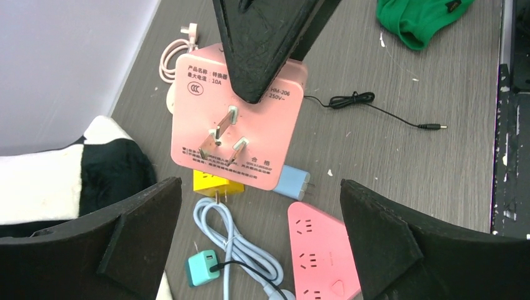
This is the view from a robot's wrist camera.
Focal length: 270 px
Q: Approach-axis distance from fingertips to the teal adapter, please. Tell me briefly.
A: 4.4 centimetres forward.
Q: I'm aiming for the pink triangular power strip: left or right from here? Tell me briefly.
A: Going by the photo, right.
Q: Operator check: the teal adapter left or right of TCP? Tell me briefly.
A: Confirmed: left.
